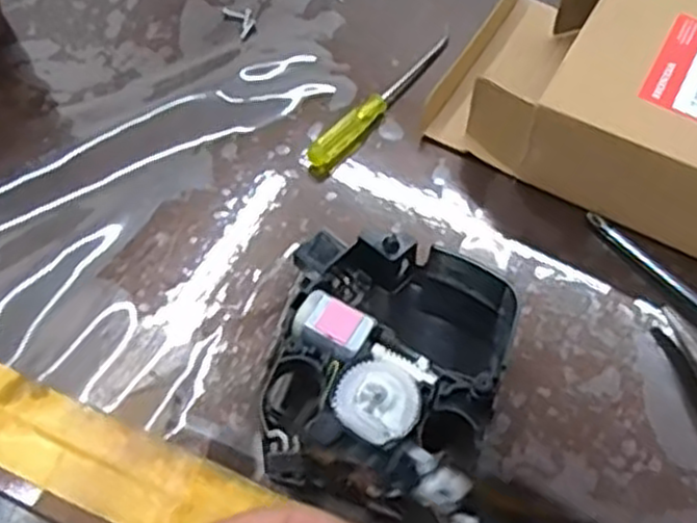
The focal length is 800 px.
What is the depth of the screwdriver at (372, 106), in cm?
42.7
